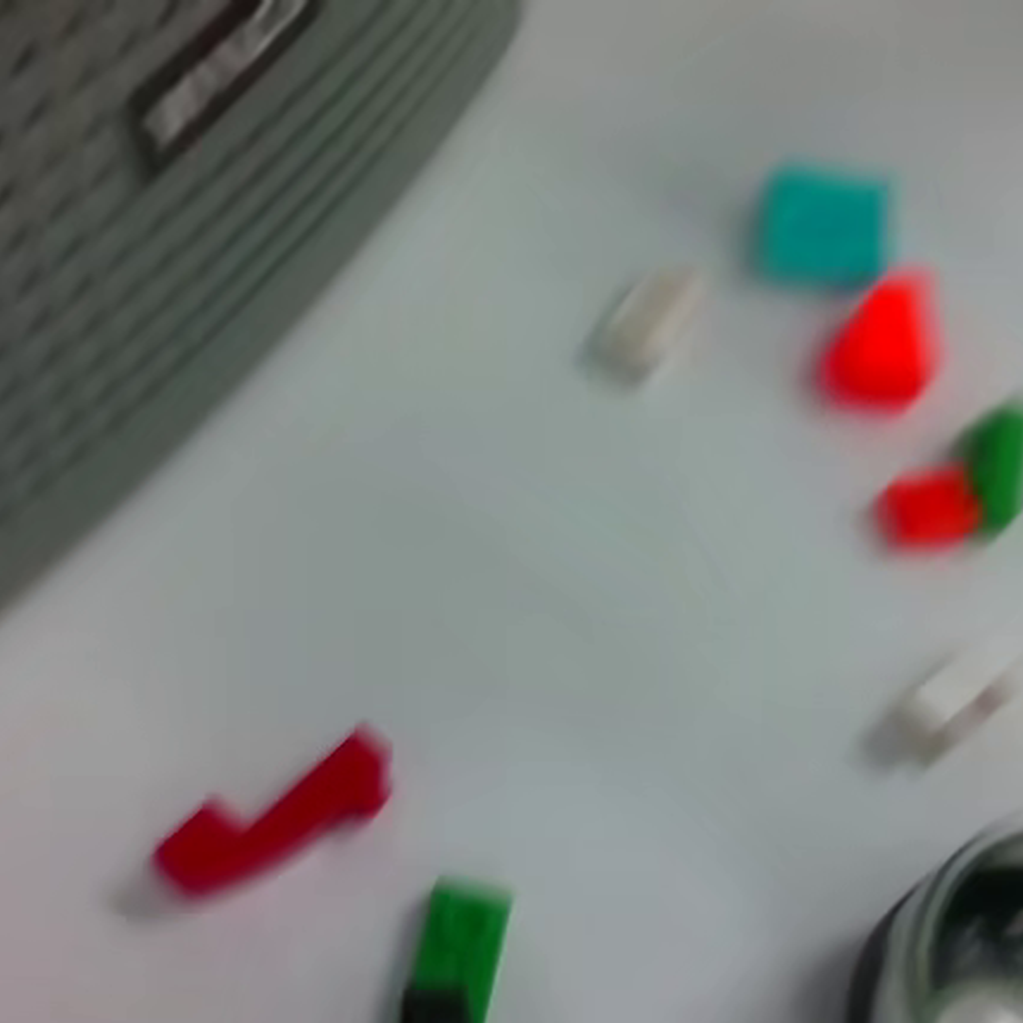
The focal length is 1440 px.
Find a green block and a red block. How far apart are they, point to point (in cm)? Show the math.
Green block: pixel (462, 936), depth ≈ 28.3 cm
Red block: pixel (277, 814), depth ≈ 28.3 cm
Difference in the image plane ≈ 4.3 cm
Depth difference = 28.3 - 28.3 = 0.0 cm
Distance = sqrt(difference in the image plane^2 + depth difference^2) = sqrt(4.3^2 + 0.0^2) = 4.3 cm
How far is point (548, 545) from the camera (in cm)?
34.0
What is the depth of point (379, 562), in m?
0.333
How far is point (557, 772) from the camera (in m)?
0.311
